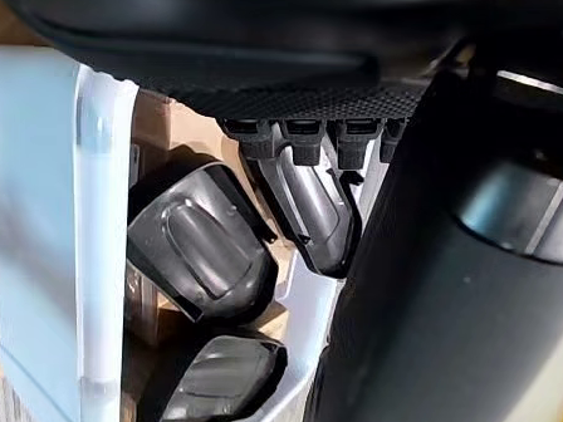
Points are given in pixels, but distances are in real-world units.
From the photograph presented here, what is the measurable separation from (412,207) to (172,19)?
0.04 meters

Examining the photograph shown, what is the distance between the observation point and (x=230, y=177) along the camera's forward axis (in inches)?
17.41

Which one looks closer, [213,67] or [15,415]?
[213,67]

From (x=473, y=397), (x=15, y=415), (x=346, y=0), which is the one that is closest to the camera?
(x=346, y=0)

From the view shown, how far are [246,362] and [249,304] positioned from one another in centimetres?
7.4

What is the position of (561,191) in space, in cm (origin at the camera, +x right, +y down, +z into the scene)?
(3.6, -0.2, 4.5)

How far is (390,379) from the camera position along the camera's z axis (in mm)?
73

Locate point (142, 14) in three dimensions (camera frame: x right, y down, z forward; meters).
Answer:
(-0.019, -0.027, 0.054)

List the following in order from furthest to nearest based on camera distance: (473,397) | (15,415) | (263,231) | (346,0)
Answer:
(15,415)
(263,231)
(473,397)
(346,0)

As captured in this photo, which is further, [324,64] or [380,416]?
[380,416]

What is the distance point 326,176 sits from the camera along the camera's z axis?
51.8 centimetres

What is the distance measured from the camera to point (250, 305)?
1.814 feet

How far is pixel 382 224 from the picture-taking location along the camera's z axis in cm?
6.6

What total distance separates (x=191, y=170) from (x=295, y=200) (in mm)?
155

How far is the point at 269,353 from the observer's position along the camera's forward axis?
0.56m

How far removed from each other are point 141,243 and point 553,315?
382mm

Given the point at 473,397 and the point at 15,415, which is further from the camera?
the point at 15,415

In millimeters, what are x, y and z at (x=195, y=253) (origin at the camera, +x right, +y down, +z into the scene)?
(-94, 46, 445)

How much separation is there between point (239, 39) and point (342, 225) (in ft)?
1.69

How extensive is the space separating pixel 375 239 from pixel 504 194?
2.6 centimetres

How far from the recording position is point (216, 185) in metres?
0.43

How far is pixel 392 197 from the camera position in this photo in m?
0.06

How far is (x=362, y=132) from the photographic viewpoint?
132 mm
